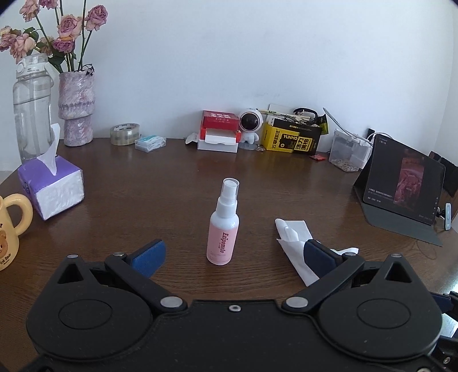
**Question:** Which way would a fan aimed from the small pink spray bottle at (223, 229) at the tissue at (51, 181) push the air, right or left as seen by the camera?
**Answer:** left

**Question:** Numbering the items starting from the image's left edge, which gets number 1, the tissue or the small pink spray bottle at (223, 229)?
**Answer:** the tissue

